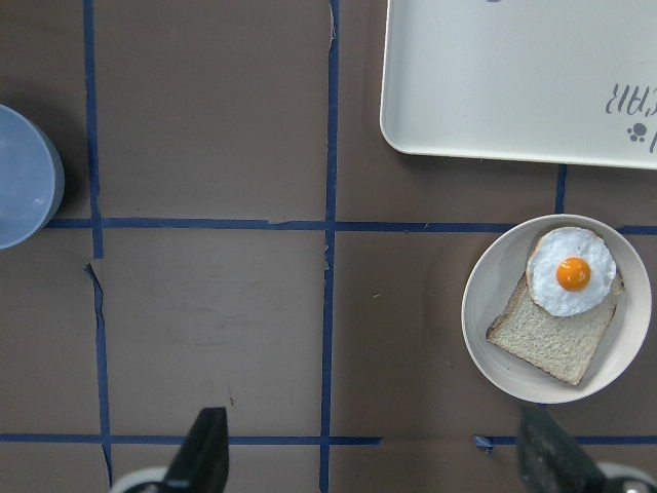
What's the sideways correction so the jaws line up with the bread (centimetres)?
right: 22.4

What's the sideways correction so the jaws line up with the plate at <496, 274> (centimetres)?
right: 15.8

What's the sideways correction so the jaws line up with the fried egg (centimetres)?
right: 22.4

